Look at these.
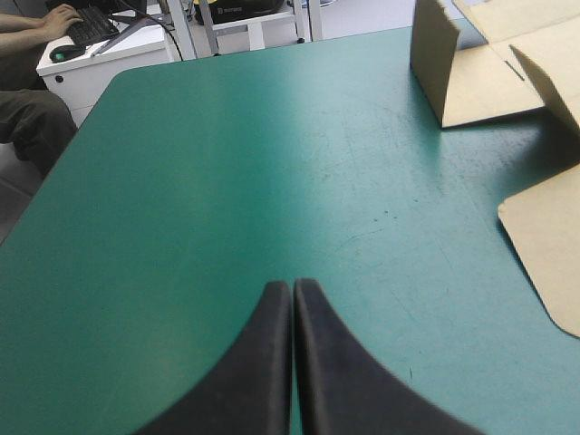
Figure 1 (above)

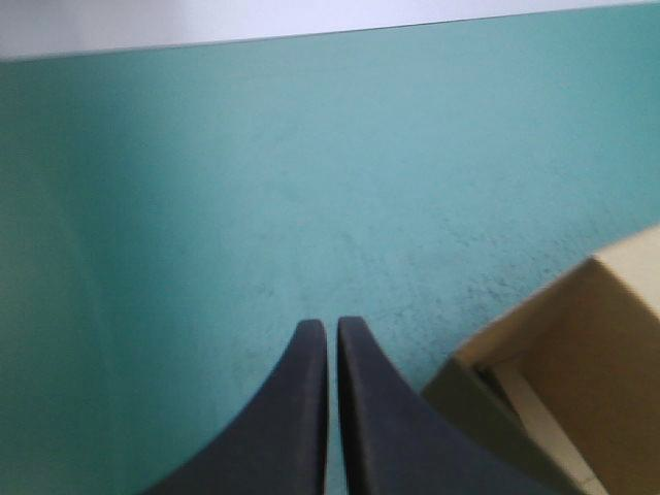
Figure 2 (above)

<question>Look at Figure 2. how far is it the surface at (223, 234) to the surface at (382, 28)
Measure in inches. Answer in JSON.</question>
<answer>{"estimate_in": 12.1}</answer>
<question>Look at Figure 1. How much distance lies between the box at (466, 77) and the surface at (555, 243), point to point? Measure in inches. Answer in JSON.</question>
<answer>{"estimate_in": 9.8}</answer>
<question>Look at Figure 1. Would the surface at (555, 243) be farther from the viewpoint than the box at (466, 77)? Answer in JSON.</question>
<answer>{"estimate": false}</answer>
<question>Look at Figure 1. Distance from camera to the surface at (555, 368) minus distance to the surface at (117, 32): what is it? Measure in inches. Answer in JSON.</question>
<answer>{"estimate_in": -41.7}</answer>
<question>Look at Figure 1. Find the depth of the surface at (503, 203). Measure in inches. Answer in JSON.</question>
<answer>{"estimate_in": 12.8}</answer>
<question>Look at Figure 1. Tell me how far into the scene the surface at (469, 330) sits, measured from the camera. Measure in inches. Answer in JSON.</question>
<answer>{"estimate_in": 10.1}</answer>
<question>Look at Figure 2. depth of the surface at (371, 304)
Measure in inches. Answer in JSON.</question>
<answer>{"estimate_in": 15.9}</answer>
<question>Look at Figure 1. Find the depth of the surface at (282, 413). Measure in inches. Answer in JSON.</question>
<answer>{"estimate_in": 2.5}</answer>
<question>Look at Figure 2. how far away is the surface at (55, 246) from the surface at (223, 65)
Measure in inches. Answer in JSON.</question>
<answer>{"estimate_in": 9.2}</answer>
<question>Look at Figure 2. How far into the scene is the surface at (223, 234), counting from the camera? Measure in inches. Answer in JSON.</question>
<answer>{"estimate_in": 16.3}</answer>
